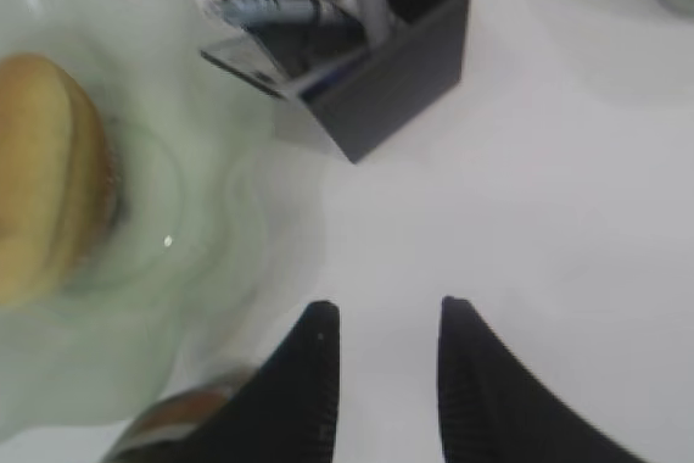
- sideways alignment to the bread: 5.6 inches left
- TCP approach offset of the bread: 5.5 inches
